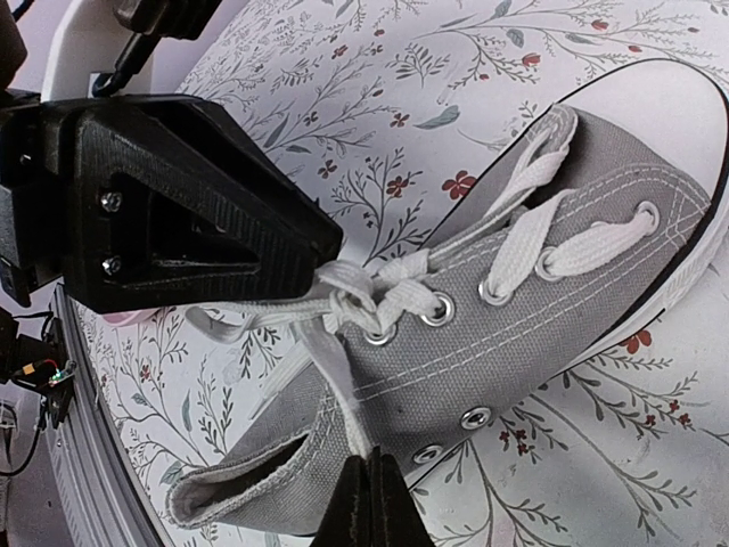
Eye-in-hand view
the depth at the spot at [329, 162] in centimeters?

24.0

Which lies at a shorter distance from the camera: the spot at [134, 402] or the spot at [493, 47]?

spot at [493, 47]

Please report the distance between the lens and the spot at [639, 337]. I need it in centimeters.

11.5

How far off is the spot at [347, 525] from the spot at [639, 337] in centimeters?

11.7

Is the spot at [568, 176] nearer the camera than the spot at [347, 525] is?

Nope

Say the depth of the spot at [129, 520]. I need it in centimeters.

22.2

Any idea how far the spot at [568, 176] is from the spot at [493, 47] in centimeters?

15.3

